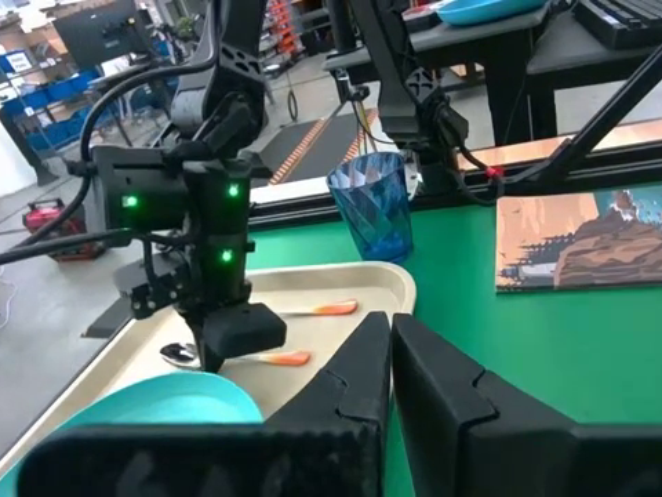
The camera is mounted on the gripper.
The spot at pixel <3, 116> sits 201in from the camera.
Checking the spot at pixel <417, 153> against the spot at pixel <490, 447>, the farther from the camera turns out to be the spot at pixel <417, 153>.
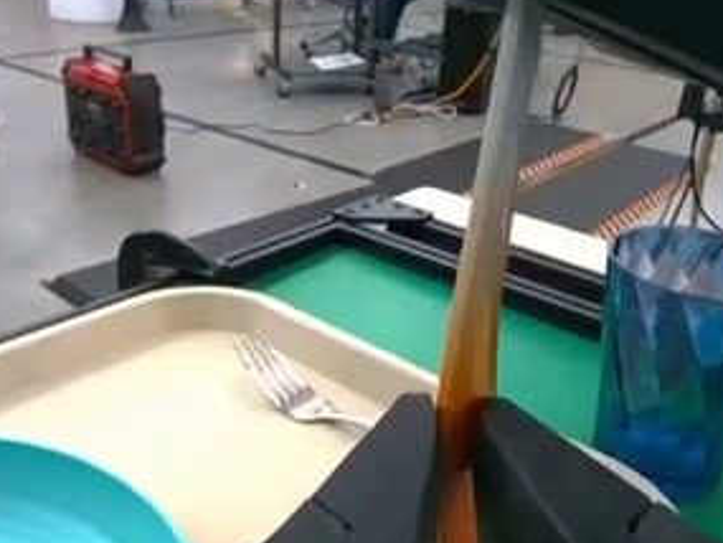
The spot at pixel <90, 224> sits 119in from the camera.
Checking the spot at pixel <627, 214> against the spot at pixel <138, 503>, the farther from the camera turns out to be the spot at pixel <627, 214>.
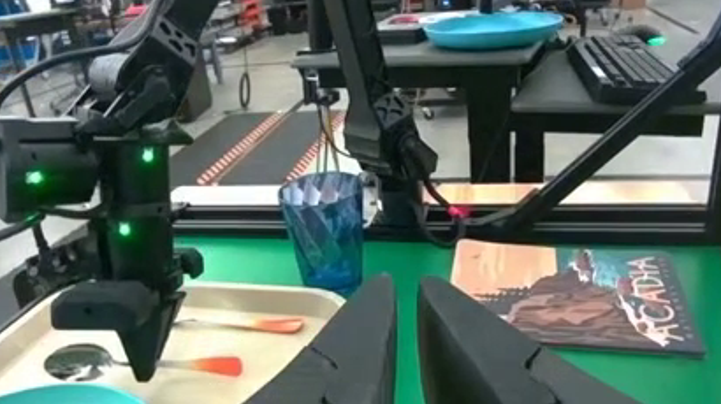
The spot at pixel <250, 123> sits 172in from the camera.
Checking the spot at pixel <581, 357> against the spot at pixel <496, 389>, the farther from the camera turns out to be the spot at pixel <581, 357>.
